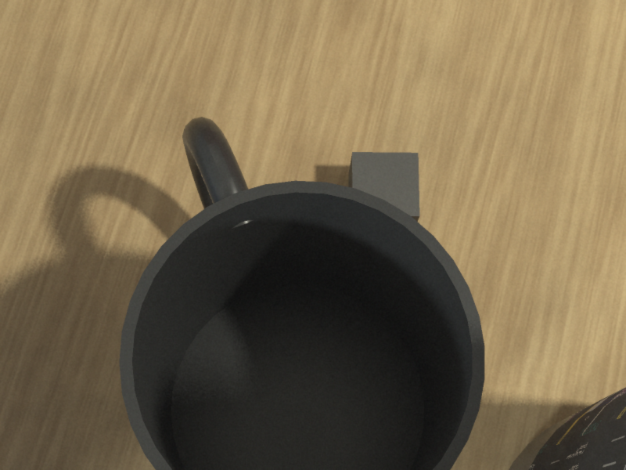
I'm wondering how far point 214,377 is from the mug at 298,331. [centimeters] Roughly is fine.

Measured point to point, the mug at 298,331 and point 214,377 are 3 centimeters apart.

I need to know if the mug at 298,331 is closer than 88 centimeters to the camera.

yes

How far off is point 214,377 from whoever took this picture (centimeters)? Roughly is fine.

The z-distance from the camera to point 214,377 is 37 centimeters.

